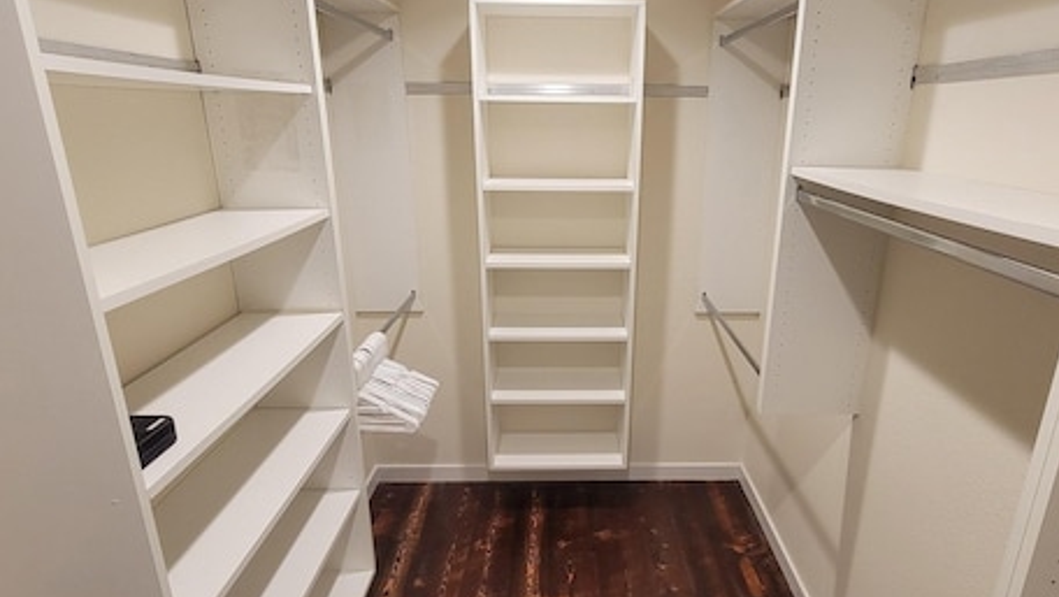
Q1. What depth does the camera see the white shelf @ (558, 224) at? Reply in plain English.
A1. The scene depth at the white shelf @ (558, 224) is 304 centimeters.

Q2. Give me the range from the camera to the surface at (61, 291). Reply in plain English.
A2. In camera coordinates, the surface at (61, 291) has a depth of 130 centimeters.

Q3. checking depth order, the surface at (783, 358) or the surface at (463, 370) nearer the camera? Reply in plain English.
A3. Of the surface at (783, 358) and the surface at (463, 370), nearest the camera position is the surface at (783, 358).

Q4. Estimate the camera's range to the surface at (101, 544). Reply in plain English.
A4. From where the picture was taken, the surface at (101, 544) is about 144 centimeters away.

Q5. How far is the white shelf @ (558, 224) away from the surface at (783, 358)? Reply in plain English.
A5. The estimated distance from the surface at (783, 358) to the white shelf @ (558, 224) is 124 centimeters.

